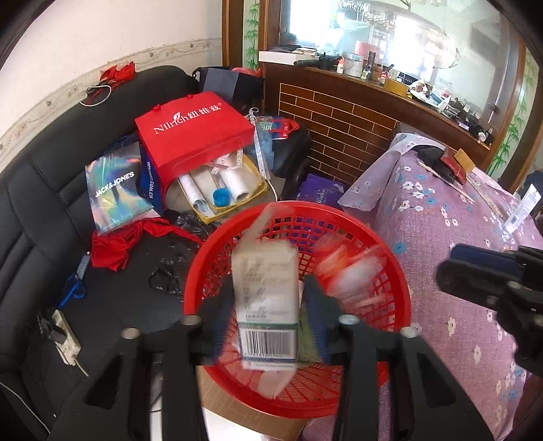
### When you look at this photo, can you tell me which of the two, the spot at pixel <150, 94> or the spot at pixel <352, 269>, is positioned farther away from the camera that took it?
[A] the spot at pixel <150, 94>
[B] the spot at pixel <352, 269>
[A] the spot at pixel <150, 94>

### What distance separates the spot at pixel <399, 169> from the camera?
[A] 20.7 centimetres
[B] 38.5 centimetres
[B] 38.5 centimetres

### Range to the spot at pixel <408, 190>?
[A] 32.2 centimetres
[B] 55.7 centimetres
[A] 32.2 centimetres

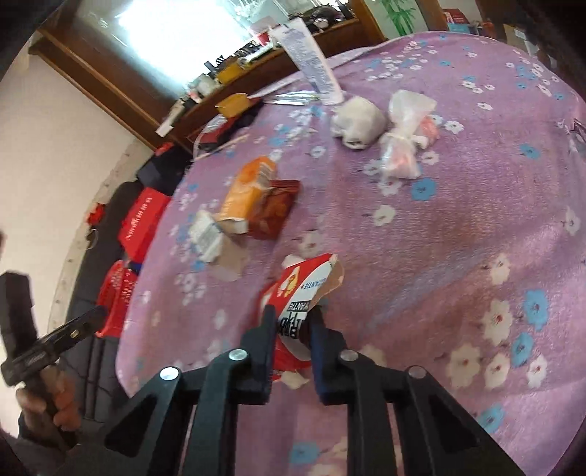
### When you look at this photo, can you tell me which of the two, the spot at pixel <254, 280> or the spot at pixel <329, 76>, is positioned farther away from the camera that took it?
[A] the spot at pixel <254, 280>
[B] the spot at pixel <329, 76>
[B] the spot at pixel <329, 76>

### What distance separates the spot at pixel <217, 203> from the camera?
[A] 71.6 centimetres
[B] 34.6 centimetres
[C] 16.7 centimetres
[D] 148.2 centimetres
[B] 34.6 centimetres

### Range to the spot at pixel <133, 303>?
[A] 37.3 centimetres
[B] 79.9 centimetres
[A] 37.3 centimetres

